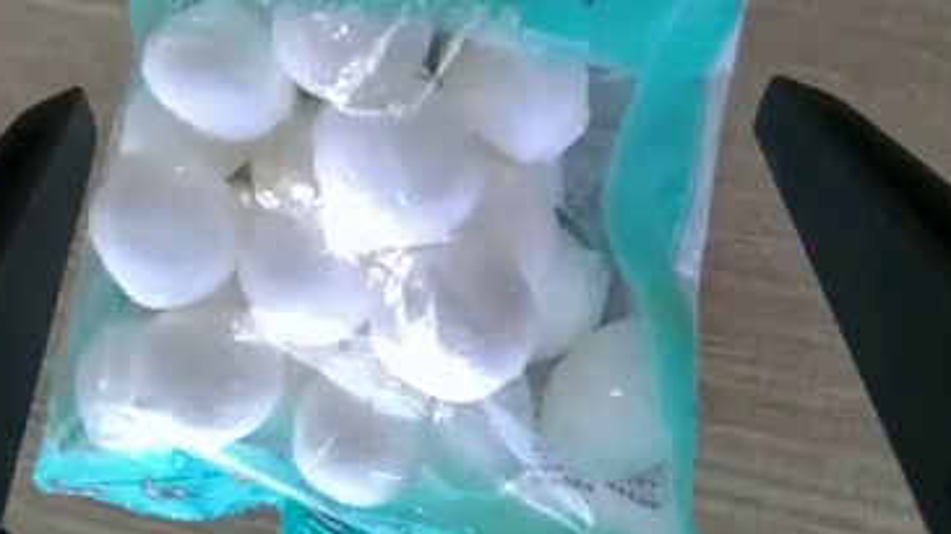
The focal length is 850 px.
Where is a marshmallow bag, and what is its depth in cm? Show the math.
Location: (399, 209)
Opposite edges: (137, 61), (713, 154)
Size in pixels = √((713 − 137)² + (154 − 61)²) = 583 px
Physical size ≈ 9.9 cm
Depth = focal length × physical size ÷ size in pixels = 850 × 9.9 ÷ 583 = 14.4 cm
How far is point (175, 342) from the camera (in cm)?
14.9
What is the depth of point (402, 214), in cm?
13.7
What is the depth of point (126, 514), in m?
0.19
